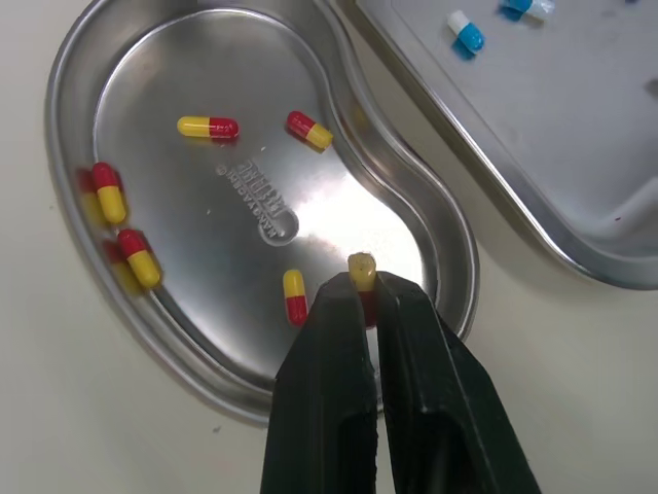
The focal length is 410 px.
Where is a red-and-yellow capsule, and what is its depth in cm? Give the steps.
Location: (293, 280)
Opposite edges: (291, 269), (298, 326)
Apparent size = sqrt((298 - 291)^2 + (326 - 269)^2) = 57 px
Physical size: about 2.1 cm
Depth = focal length * physical size / apparent size = 410 * 2.1 / 57 = 15.1 cm
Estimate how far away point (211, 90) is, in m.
0.165
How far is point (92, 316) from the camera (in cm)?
14.9
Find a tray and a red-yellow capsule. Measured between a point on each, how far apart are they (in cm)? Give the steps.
Tray: at (142, 64), depth: about 16.3 cm
Red-yellow capsule: at (220, 129), depth: about 15.8 cm
Gap in the image plane: about 4.4 cm
Depth gap = 16.3 - 15.8 = 0.5 cm
Distance = sqrt(gap in the image plane^2 + depth gap^2) = sqrt(4.4^2 + 0.5^2) = 4.4 cm
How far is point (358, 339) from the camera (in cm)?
6.8
